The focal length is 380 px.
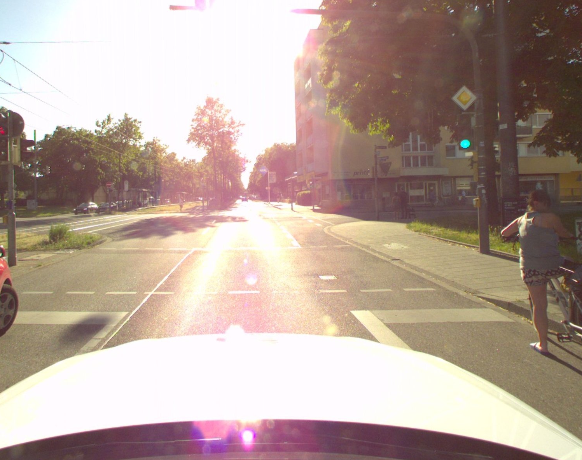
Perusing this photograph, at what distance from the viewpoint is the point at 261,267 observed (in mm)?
8110

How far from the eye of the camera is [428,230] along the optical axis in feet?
42.6

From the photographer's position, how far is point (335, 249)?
35.1 ft

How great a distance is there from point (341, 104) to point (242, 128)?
3626cm

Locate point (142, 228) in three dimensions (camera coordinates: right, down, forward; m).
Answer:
(-7.40, -0.07, 18.03)

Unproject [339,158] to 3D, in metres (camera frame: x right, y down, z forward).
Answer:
(4.88, -7.38, 39.33)

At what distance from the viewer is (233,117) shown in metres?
49.5

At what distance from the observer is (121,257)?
9177 mm

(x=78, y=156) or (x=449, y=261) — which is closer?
(x=449, y=261)

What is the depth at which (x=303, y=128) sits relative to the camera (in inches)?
1789

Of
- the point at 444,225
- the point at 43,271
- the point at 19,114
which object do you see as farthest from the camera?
the point at 444,225

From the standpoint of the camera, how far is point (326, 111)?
1371 centimetres

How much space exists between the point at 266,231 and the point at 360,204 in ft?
87.6

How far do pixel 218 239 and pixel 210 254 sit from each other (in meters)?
3.26

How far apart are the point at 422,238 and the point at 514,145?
336 cm

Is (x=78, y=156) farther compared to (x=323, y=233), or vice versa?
(x=78, y=156)

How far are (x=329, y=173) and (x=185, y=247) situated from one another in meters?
30.5

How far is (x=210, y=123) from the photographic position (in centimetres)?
4323

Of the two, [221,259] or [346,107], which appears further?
[346,107]

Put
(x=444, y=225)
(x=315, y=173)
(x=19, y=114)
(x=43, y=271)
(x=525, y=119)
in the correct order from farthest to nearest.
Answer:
(x=315, y=173)
(x=525, y=119)
(x=444, y=225)
(x=19, y=114)
(x=43, y=271)

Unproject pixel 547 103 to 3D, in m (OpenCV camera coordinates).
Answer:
(6.27, -3.11, 9.92)

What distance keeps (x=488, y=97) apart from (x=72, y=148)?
63.8 meters

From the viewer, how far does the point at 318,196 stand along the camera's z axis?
1814 inches
